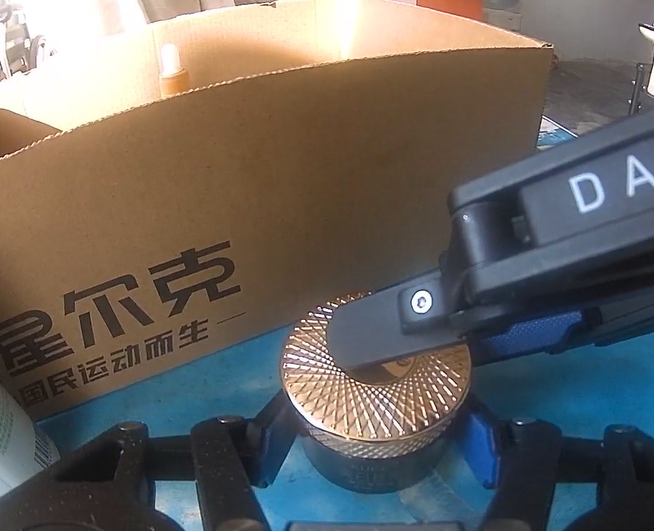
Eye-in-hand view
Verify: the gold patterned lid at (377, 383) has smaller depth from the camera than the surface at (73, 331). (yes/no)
Yes

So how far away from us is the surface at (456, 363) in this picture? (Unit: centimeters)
12.0

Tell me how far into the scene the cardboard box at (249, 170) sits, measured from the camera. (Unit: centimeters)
14.8

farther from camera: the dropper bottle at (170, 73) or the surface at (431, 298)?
dropper bottle at (170, 73)

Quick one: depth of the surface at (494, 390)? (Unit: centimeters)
17.1

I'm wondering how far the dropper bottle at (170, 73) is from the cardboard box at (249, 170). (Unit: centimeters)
17.0

